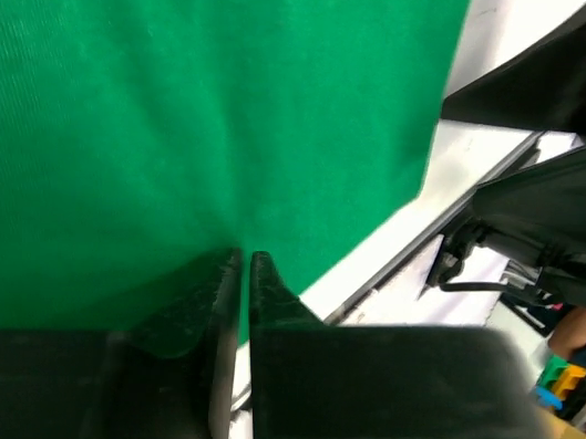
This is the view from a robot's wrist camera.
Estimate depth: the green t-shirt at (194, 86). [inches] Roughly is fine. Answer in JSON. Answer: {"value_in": 4}
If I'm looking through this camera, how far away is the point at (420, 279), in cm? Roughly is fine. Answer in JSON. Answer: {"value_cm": 39}
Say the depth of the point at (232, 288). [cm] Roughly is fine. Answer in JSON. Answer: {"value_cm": 11}
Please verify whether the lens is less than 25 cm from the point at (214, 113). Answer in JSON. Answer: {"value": true}
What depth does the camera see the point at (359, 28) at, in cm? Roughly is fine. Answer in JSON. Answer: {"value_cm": 15}
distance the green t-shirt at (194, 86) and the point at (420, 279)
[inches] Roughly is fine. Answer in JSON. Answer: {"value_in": 13}
